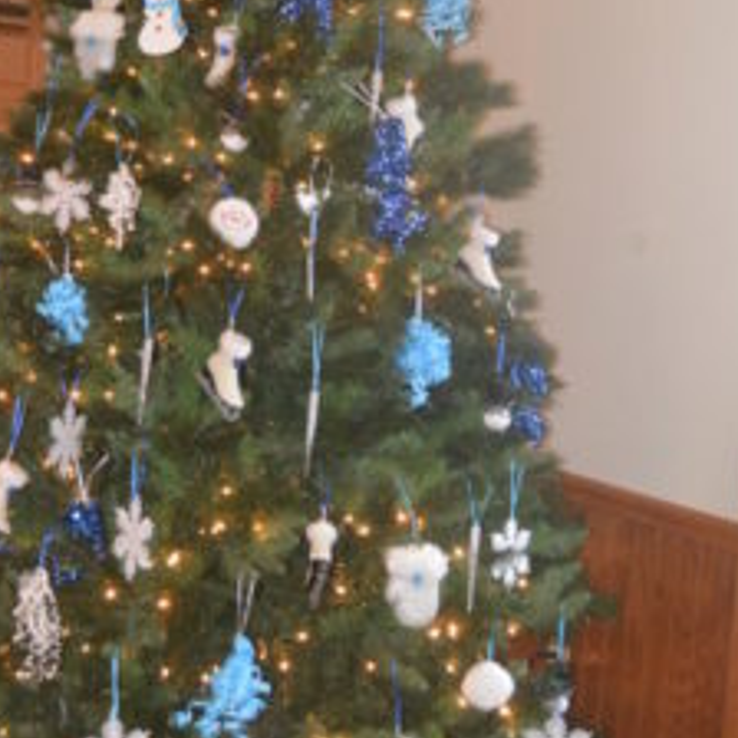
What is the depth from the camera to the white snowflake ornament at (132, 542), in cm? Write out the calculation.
Edge pixels: (135, 496), (131, 580)
Real size across the line of sight ~ 12.0 cm
Size in pixels = sqrt((135 - 131)**2 + (580 - 496)**2) = 84 px
Focal length ~ 1390 px
Depth = focal length * real size / size in pixels = 1390 * 12.0 / 84 = 198.6 cm
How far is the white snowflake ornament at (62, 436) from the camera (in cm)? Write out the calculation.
Edge pixels: (71, 393), (61, 478)
Real size across the line of sight ~ 12.9 cm
Size in pixels = sqrt((71 - 61)**2 + (478 - 393)**2) = 86 px
Depth = focal length * real size / size in pixels = 1390 * 12.9 / 86 = 208.5 cm
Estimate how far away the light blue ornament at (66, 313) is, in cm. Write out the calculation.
Edge pixels: (45, 286), (86, 335)
Real size across the line of sight ~ 9.5 cm
Size in pixels = sqrt((86 - 45)**2 + (335 - 286)**2) = 64 px
Depth = focal length * real size / size in pixels = 1390 * 9.5 / 64 = 206.3 cm
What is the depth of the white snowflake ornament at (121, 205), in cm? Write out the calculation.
Edge pixels: (131, 170), (115, 247)
Real size across the line of sight ~ 11.5 cm
Size in pixels = sqrt((131 - 115)**2 + (247 - 170)**2) = 79 px
Depth = focal length * real size / size in pixels = 1390 * 11.5 / 79 = 202.3 cm
